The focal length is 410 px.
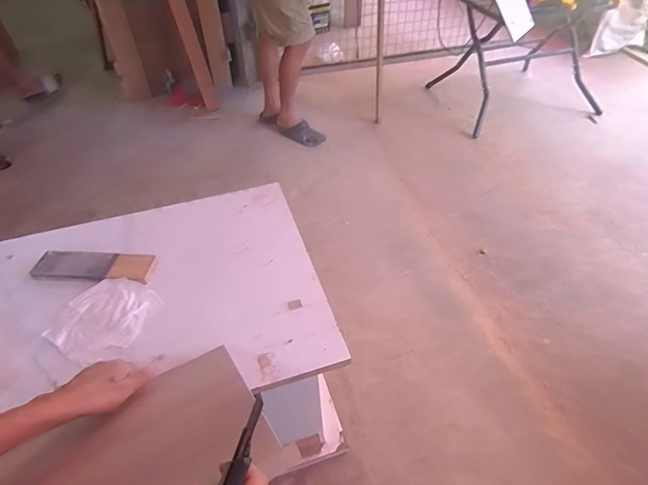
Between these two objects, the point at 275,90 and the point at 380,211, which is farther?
the point at 275,90

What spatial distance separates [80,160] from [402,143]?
164.2 cm

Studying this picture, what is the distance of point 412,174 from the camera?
2.11m

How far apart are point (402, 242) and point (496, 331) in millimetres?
498

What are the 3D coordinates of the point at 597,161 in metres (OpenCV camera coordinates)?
(1.398, -0.414, 2.124)

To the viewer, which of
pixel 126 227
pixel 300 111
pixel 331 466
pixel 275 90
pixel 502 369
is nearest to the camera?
pixel 126 227

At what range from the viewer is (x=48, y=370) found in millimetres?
690

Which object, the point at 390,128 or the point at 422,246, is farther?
the point at 390,128

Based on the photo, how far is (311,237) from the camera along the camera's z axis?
1.60 metres

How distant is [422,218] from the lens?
1832mm

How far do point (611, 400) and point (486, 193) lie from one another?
101.3 cm

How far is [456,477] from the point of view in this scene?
1.04 metres

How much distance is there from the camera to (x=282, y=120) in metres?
2.18

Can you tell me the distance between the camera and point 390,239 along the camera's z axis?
5.607 feet

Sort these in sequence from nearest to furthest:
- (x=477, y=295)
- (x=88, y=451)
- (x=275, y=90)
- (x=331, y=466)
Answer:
(x=88, y=451) < (x=331, y=466) < (x=477, y=295) < (x=275, y=90)

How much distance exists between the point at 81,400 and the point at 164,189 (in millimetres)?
1355

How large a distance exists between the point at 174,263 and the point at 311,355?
36.7 centimetres

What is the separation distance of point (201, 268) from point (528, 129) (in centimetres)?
223.1

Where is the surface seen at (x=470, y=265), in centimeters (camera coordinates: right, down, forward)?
(58.6, 9.4, 166.1)

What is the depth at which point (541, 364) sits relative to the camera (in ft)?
4.50

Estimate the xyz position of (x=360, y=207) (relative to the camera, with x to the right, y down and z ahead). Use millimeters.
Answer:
(161, -151, 1812)

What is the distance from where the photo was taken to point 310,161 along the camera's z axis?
2.08m

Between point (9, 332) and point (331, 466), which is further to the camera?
point (331, 466)
